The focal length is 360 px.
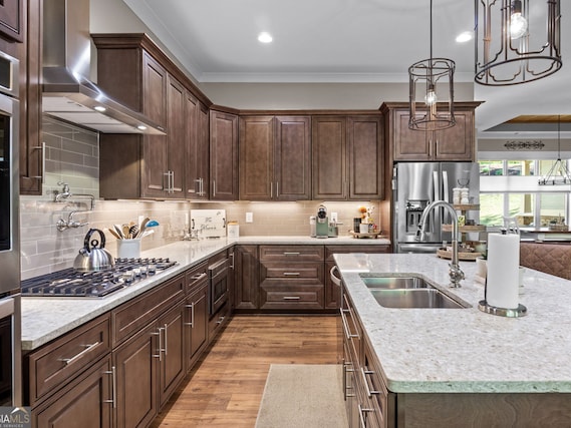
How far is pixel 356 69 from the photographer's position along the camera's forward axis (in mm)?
4462

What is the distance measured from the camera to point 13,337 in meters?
1.04

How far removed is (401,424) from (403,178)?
11.3 feet

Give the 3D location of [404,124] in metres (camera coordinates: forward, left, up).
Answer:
(4.14, -1.38, 1.03)

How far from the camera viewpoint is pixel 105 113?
201 centimetres

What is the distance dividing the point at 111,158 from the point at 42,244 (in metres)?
0.78

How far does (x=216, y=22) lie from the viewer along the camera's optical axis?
3.36 metres

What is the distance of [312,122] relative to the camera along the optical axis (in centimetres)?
442

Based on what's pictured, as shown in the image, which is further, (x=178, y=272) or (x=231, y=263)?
(x=231, y=263)

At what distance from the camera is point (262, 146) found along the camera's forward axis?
14.6 ft

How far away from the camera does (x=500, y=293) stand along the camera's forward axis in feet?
4.14

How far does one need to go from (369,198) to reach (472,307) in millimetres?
3127

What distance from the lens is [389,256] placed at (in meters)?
2.75

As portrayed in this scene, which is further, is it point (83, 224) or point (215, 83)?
point (215, 83)

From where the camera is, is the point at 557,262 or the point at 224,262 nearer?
the point at 557,262

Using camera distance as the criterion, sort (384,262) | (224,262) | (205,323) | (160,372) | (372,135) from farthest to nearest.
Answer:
1. (372,135)
2. (224,262)
3. (205,323)
4. (384,262)
5. (160,372)

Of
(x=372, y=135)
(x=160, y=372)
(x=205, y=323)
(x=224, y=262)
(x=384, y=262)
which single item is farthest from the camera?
(x=372, y=135)

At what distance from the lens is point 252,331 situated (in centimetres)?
374

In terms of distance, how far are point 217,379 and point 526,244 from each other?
2.52 m

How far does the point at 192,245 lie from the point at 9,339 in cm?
276

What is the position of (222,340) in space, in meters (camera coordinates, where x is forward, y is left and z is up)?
(3.49, 0.61, -1.23)

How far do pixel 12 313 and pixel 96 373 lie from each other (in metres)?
0.59

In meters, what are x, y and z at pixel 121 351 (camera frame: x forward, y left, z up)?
(1.67, 0.76, -0.64)
